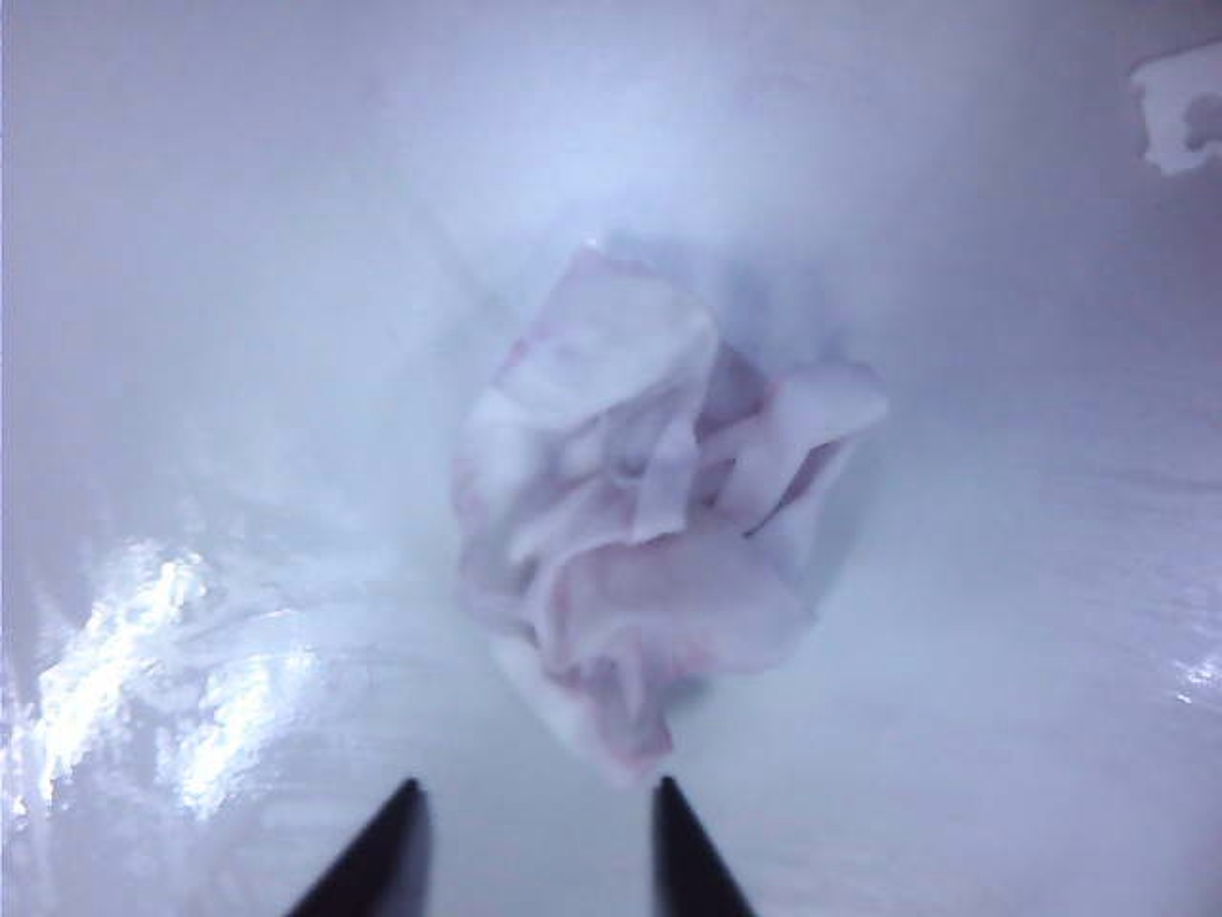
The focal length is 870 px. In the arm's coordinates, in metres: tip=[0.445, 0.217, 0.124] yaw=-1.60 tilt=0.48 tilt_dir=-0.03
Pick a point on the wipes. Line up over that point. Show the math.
Wipes: at (640, 553)
Going straight down, the gripper lands at: (586, 600)
Offset right in the image ≈ 0.011 m
Offset up in the image ≈ 0.010 m
Image right, in the arm's axes = (cos(yaw), sin(yaw)) = (cos(-1.60), sin(-1.60)) = (-0.029, -1.000)
Image up, in the arm's axes = (-sin(yaw), cos(yaw)) = (1.000, -0.029)
Move = offset right × image right + offset up × image up = 0.011 × (-0.029, -1.000) + 0.010 × (1.000, -0.029) = (0.010, -0.011) m
New position = tip + move = (0.445, 0.217) + (0.010, -0.011) = (0.455, 0.206) m
Distance to move = √(0.010² + (-0.011)²) = 0.015 m
Lined up before the move (within 0.02 m)? 0.015 < 0.02, so yes
